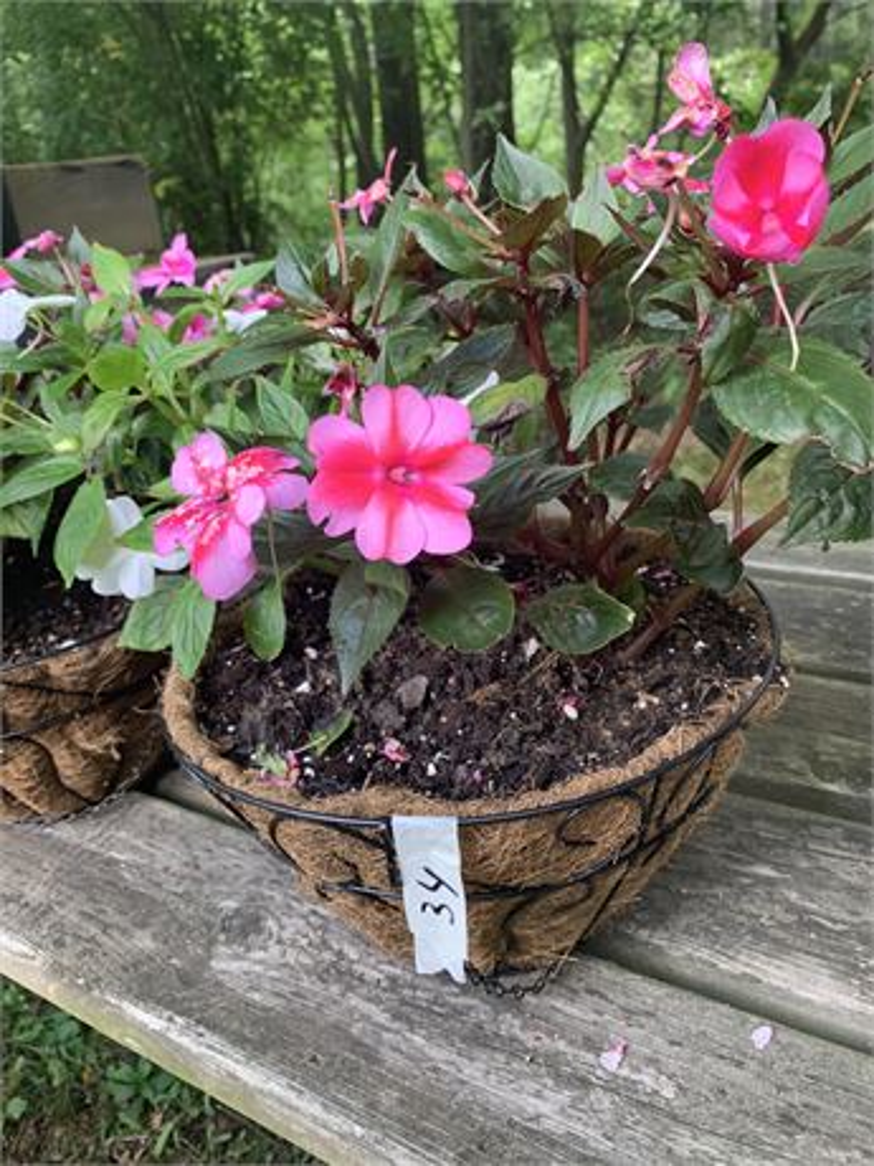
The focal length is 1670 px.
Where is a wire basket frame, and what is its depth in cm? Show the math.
Pixel: (591, 873)
Endpoints: (282, 858), (718, 792)
Apparent span = sqrt((718 - 282)**2 + (858 - 792)**2) = 441 px
Actual span ~ 19.3 cm
Distance from the camera = focal length * actual span / apparent span = 1670 * 19.3 / 441 = 73.1 cm
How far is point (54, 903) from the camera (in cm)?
86.8
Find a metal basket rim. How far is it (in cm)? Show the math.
Pixel: (513, 814)
Endpoints: (214, 794), (771, 683)
Apparent span = sqrt((771 - 214)**2 + (794 - 683)**2) = 568 px
Actual span ~ 24.8 cm
Distance from the camera = focal length * actual span / apparent span = 1670 * 24.8 / 568 = 72.9 cm
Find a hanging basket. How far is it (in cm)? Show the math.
Pixel: (507, 835)
Endpoints: (269, 845), (715, 804)
Apparent span = sqrt((715 - 269)**2 + (845 - 804)**2) = 448 px
Actual span ~ 19.5 cm
Distance from the camera = focal length * actual span / apparent span = 1670 * 19.5 / 448 = 72.7 cm
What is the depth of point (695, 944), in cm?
78.9
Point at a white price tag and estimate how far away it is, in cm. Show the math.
Pixel: (434, 893)
Endpoints: (421, 820), (457, 982)
Apparent span = sqrt((457 - 421)**2 + (982 - 820)**2) = 166 px
Actual span ~ 7.1 cm
Distance from the camera = focal length * actual span / apparent span = 1670 * 7.1 / 166 = 71.4 cm
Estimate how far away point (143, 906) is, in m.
0.85
